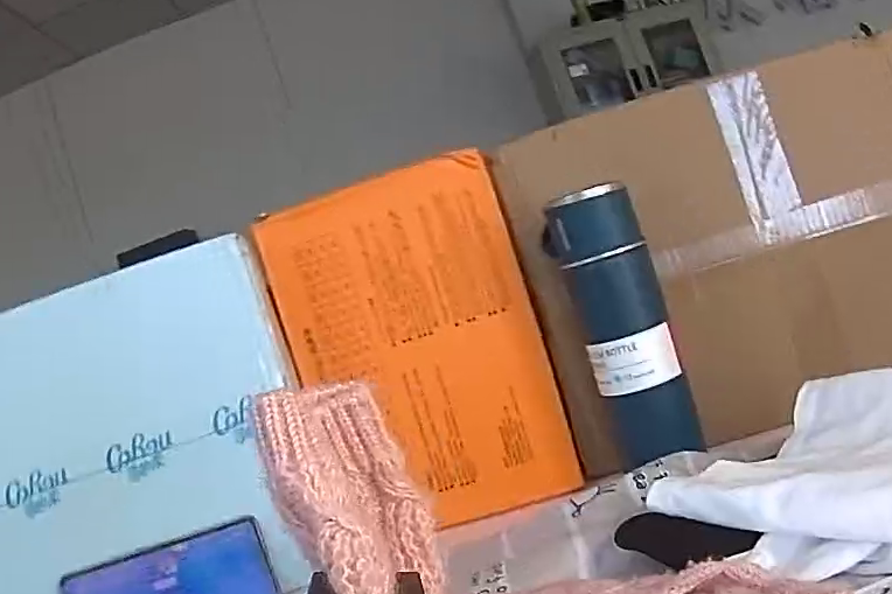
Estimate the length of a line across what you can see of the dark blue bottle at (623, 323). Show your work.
True span ≈ 6.3 cm
Opposite edges: (582, 338), (666, 309)
Span in pixels = sqrt((666 - 582)^2 + (338 - 309)^2) = 89 px
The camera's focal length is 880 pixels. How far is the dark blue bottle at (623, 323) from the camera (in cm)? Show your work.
Depth = focal length * true span / span in pixels = 880 * 6.3 / 89 = 62.3 cm
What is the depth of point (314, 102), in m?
4.151
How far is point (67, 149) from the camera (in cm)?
424.7
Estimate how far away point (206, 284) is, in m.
0.648
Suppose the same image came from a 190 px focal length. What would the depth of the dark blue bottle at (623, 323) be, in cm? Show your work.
Depth = focal length * true span / span in pixels = 190 * 6.3 / 89 = 13.4 cm
